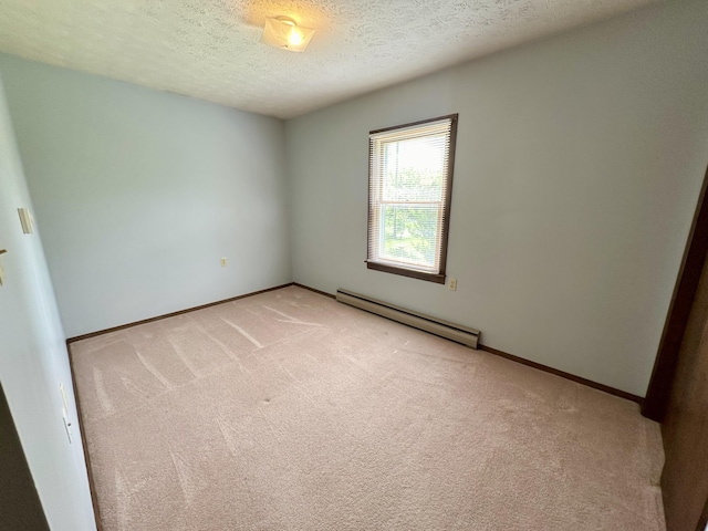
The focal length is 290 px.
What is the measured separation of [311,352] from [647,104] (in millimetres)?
2832

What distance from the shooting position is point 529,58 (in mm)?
2035

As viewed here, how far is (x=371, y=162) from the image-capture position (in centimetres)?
313

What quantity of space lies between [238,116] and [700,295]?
4.29 metres

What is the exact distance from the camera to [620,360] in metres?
1.95

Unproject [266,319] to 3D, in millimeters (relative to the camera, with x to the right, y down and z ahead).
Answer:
(-984, 601, 3219)

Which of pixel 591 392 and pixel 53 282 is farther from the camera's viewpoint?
pixel 53 282

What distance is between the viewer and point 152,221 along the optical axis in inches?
120

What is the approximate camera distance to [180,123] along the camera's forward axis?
3078 mm

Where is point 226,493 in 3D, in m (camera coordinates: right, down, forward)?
(-0.59, 1.05, 1.32)

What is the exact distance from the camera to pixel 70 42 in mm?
2006

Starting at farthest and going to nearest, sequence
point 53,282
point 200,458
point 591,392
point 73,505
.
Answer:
point 53,282 > point 591,392 > point 200,458 > point 73,505

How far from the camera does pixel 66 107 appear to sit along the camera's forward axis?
2455mm

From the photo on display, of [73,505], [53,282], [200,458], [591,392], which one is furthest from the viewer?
[53,282]

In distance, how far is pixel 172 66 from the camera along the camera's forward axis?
2373 millimetres

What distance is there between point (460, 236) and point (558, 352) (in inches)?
45.7

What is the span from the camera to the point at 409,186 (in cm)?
289

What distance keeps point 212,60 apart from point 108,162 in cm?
143

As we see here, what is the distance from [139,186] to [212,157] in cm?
83

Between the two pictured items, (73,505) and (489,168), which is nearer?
(73,505)

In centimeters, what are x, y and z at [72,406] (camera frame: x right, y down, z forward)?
(-157, 78, 160)

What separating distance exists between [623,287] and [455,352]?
1248 mm

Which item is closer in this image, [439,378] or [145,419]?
[145,419]
